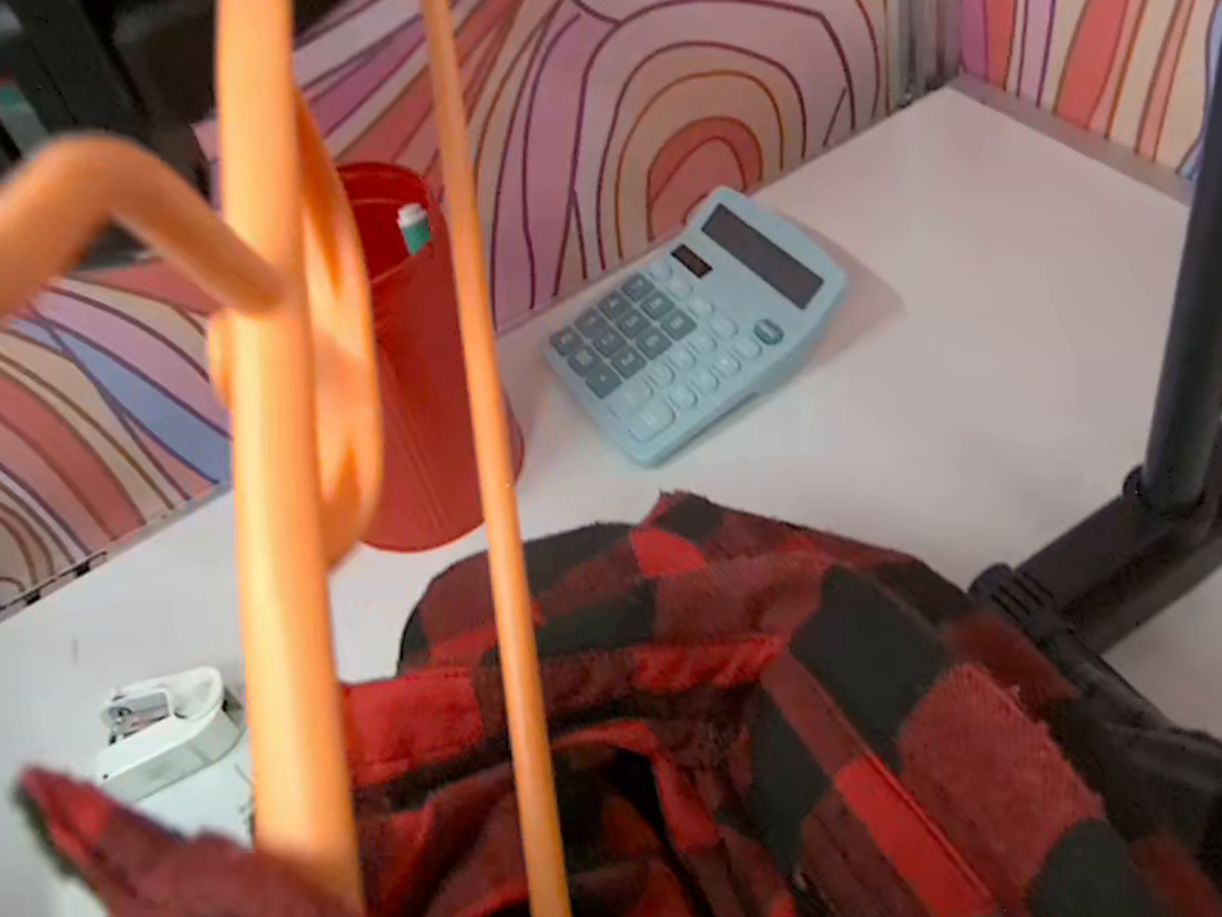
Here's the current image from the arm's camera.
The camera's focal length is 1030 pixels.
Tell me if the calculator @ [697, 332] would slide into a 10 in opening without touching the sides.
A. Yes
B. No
A. Yes

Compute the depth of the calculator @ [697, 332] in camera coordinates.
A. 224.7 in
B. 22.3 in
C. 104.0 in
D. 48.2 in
B. 22.3 in

